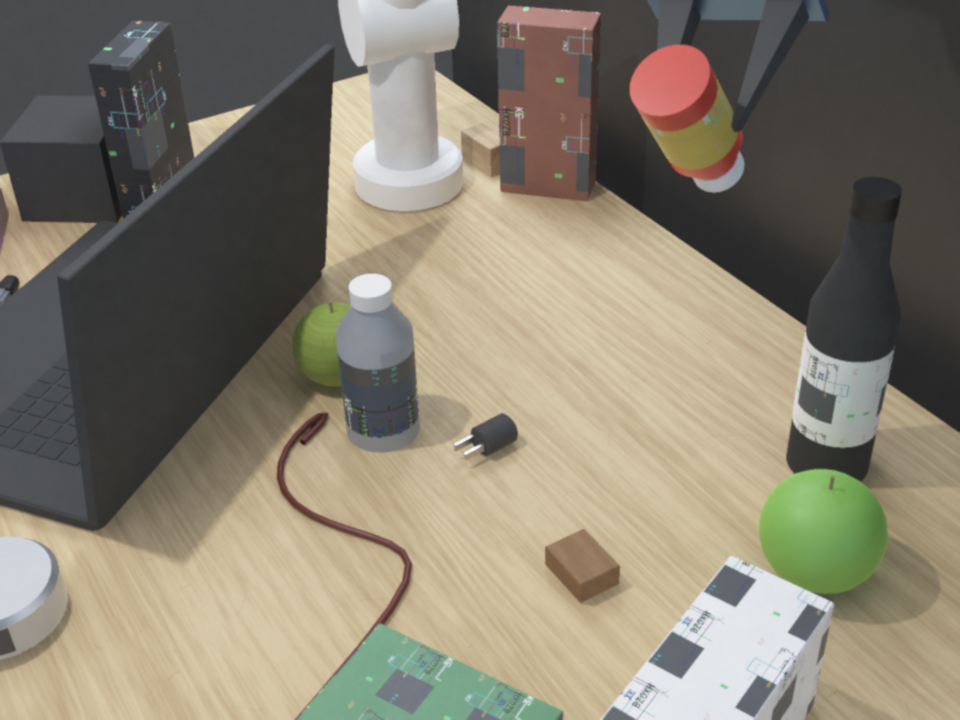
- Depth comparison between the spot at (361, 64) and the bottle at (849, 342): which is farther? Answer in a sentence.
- The spot at (361, 64) is further.
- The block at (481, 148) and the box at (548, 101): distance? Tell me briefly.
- Estimated: 0.11 m.
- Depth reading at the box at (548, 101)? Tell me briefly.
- Looks like 1.21 m.
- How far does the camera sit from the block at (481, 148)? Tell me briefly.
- Estimated at 1.30 m.
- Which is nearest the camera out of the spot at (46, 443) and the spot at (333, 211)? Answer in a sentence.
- The spot at (46, 443) is closer to the camera.
